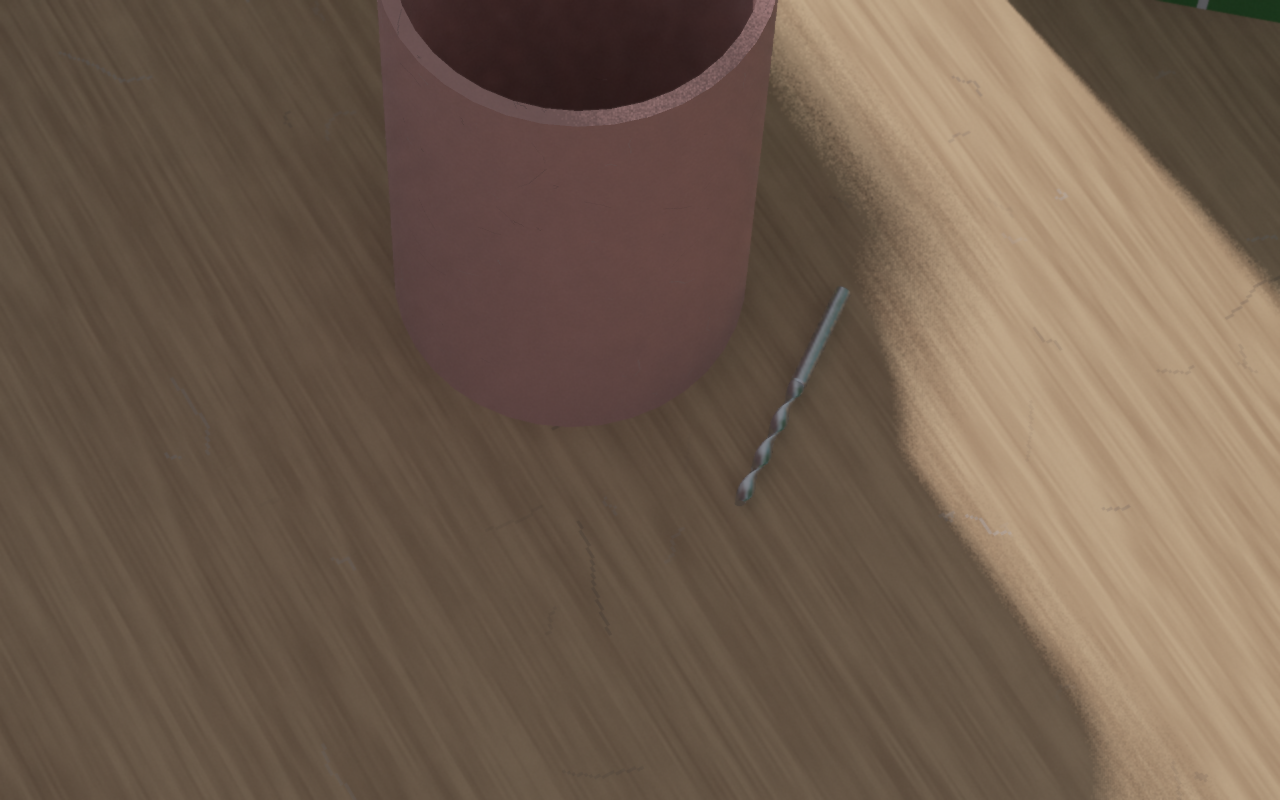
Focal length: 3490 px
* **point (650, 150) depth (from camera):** 0.57m
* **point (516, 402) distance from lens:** 0.64m
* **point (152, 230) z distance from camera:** 0.67m
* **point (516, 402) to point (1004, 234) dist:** 0.10m
